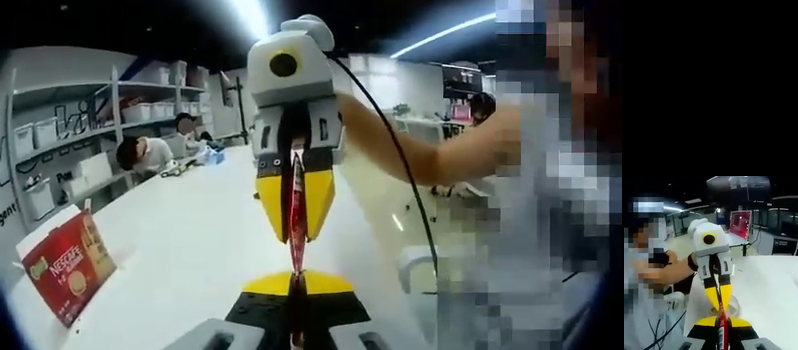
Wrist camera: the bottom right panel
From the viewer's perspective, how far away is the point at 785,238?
157.8cm

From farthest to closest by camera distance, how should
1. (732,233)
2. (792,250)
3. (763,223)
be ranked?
(763,223)
(792,250)
(732,233)

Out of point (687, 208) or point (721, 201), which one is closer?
point (721, 201)

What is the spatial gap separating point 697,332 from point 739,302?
12.26 inches

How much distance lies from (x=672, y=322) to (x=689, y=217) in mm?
5376

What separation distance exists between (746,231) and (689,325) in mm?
632

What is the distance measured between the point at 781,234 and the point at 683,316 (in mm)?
2581

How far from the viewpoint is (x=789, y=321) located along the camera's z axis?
18.0 centimetres

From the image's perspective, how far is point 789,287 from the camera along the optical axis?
0.323 meters

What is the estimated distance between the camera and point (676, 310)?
0.428 meters

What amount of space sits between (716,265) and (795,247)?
275.1cm

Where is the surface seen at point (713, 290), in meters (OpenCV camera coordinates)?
(0.004, 0.051, 0.158)

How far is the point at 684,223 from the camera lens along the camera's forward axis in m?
4.840

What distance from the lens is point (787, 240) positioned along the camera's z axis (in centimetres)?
159.2

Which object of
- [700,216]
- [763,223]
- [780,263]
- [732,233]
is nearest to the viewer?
[780,263]

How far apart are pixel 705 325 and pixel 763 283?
428 millimetres

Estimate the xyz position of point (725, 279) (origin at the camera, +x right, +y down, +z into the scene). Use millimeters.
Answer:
(28, 31, 164)

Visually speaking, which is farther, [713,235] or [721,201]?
[721,201]

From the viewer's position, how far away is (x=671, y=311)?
0.420 metres

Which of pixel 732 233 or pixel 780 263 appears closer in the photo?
pixel 780 263

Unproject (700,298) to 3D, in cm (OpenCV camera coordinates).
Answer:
(-5.2, 15.8, 37.3)

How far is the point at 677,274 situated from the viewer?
1.153ft

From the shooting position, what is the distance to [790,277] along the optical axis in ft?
1.268
